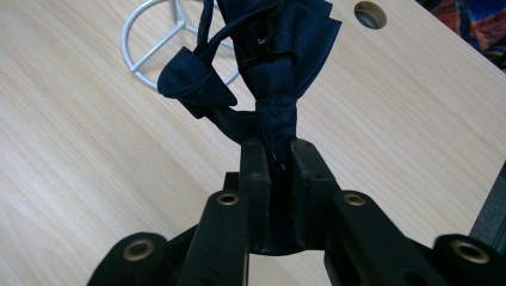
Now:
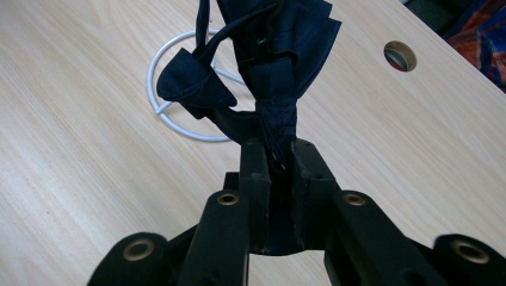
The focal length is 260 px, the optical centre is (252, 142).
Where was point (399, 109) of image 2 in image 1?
[369, 63]
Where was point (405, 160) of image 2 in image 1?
[376, 110]
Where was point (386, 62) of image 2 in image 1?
[356, 21]
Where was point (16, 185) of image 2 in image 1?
out of view
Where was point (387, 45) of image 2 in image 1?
[357, 6]
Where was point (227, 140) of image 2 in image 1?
hidden
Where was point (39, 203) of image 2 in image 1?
[20, 156]
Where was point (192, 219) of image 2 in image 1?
[170, 168]
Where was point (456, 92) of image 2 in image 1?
[425, 47]
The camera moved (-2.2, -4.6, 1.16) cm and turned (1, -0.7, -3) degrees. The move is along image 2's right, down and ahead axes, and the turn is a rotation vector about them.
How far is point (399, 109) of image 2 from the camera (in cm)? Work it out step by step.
Same point in image 1: (369, 63)
Lens distortion: small
Without the rotation = (369, 63) rotated by (-1, 0.7, 3) degrees = (376, 74)
Parallax in y = 74 - 109 = -35 px
Pixels from centre = 74 - 142 = -68 px
Depth = (focal length × move down - pixels from centre × move ahead) / parallax = (260 × (-4.6) - (-68) × 1.16) / (-35) = (-1196 - (-78.88)) / (-35) = -1117.12 / (-35) = 31.9 cm
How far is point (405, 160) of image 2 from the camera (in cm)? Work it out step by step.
Same point in image 1: (376, 110)
Lens distortion: small
Without the rotation = (376, 110) rotated by (-1, 0.7, 3) degrees = (381, 121)
Parallax in y = 121 - 160 = -39 px
Pixels from centre = 121 - 142 = -21 px
Depth = (focal length × move down - pixels from centre × move ahead) / parallax = (260 × (-4.6) - (-21) × 1.16) / (-39) = (-1196 - (-24.36)) / (-39) = -1171.64 / (-39) = 30.0 cm
